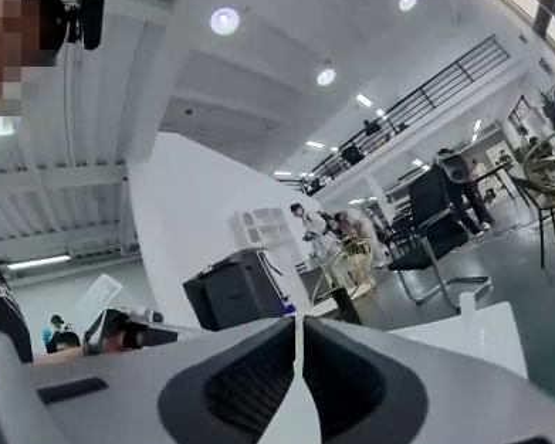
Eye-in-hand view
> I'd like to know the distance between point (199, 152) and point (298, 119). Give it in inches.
176.5
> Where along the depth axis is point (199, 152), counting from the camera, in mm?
3537
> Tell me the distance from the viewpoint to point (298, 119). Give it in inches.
267.6
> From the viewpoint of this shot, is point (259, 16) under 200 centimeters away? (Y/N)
N
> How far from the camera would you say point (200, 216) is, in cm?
302.5
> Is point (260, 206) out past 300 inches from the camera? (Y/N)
N
